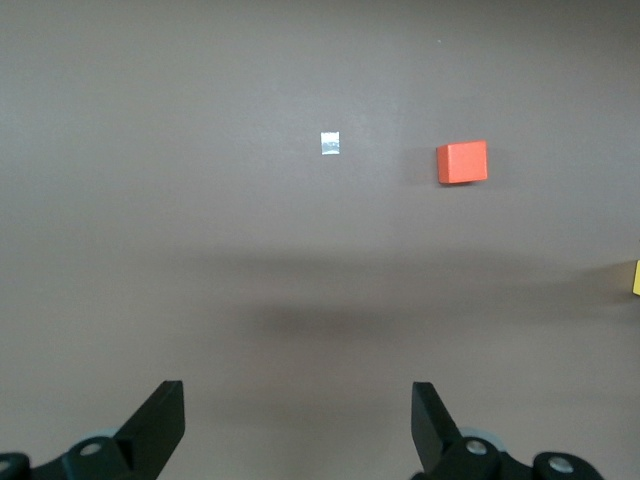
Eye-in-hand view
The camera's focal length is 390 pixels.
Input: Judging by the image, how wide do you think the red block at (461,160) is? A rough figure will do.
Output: 6 centimeters
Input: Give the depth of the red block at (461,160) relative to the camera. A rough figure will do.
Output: 49 centimeters
